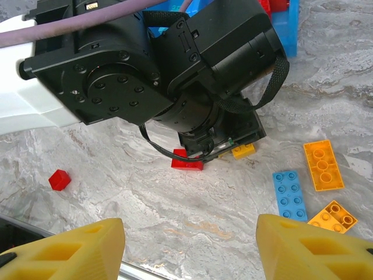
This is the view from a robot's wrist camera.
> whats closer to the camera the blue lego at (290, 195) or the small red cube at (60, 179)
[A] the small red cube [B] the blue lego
[B]
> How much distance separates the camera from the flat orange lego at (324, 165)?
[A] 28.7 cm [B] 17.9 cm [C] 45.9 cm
[A]
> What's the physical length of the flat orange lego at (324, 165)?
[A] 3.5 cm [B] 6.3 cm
[B]
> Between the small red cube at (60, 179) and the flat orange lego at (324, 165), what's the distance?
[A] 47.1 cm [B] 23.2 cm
[A]
